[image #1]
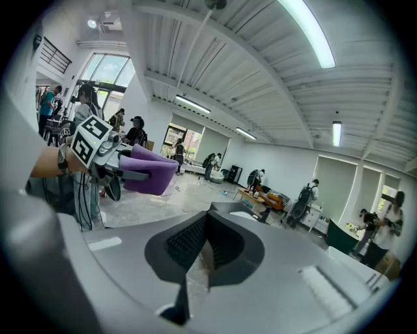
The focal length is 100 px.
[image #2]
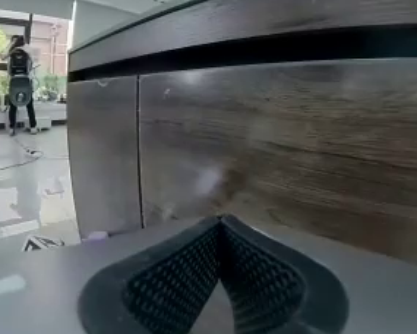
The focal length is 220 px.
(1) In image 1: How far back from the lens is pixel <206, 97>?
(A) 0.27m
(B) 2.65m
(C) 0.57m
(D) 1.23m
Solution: (B) 2.65m
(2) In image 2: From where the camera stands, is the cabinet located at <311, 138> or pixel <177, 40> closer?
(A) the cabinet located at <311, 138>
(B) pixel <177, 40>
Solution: (A) the cabinet located at <311, 138>
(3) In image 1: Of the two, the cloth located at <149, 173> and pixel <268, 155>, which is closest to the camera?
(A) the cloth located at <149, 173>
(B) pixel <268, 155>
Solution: (A) the cloth located at <149, 173>
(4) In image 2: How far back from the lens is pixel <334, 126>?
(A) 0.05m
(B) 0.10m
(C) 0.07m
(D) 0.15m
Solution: (D) 0.15m
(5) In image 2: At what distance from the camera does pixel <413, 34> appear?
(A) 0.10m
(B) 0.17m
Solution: (A) 0.10m
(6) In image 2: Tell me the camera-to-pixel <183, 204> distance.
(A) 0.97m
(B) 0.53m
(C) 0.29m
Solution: (C) 0.29m
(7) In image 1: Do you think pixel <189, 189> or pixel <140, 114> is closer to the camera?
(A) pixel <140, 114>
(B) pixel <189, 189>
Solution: (B) pixel <189, 189>
